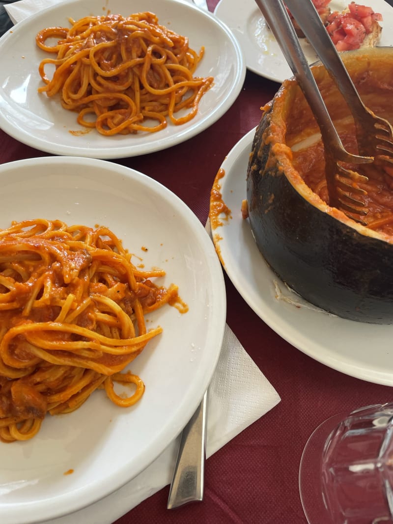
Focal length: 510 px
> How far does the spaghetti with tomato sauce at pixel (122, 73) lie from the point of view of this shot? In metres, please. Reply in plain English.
Measured from the camera, the spaghetti with tomato sauce at pixel (122, 73) is 0.549 m away.
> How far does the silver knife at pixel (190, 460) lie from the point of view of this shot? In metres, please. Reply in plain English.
Measured from the camera, the silver knife at pixel (190, 460) is 0.322 m away.
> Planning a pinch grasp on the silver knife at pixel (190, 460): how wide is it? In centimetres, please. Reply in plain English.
A grasp on the silver knife at pixel (190, 460) requires a jaw opening of about 1.8 cm.
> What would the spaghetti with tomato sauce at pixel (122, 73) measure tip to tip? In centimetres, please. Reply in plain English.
Based on the photo, the length of the spaghetti with tomato sauce at pixel (122, 73) is estimated at 18.9 cm.
